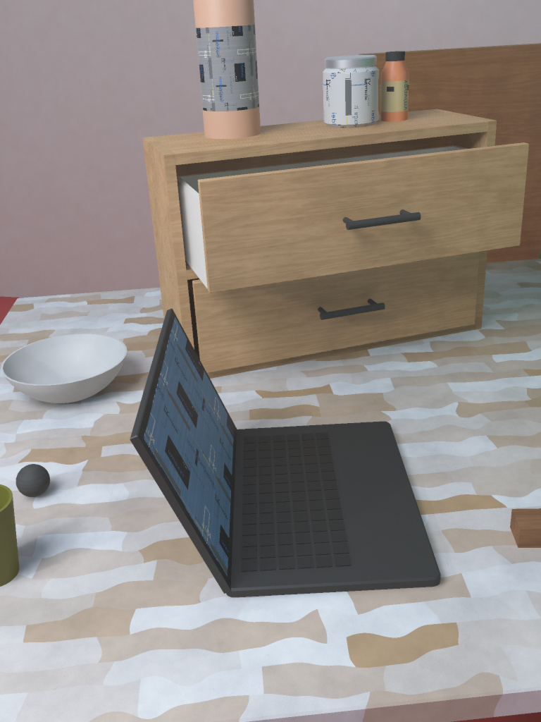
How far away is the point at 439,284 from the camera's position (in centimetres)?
123.7

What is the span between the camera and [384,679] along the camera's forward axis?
641mm

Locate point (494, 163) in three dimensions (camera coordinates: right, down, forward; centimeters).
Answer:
(31.6, -27.9, 106.1)

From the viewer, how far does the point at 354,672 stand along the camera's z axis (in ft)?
2.128

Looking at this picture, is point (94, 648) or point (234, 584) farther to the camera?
point (234, 584)

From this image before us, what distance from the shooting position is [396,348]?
4.117 ft

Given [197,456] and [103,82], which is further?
[103,82]

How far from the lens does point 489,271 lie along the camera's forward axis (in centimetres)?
158.5

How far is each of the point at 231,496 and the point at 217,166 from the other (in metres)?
0.614

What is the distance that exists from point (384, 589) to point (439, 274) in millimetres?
635

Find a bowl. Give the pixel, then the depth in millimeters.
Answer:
[65,366], 1223 millimeters

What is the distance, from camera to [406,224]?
1056mm

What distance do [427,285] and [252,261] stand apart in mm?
359

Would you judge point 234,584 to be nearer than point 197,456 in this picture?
Yes

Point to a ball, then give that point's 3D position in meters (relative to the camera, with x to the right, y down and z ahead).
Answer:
[32,480], at (-0.282, 0.142, 0.893)

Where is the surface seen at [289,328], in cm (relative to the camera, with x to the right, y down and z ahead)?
(2.9, -5.0, 118.3)

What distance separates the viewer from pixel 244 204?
3.189 ft

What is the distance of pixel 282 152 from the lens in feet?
3.550

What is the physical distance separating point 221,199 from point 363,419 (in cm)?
35.5
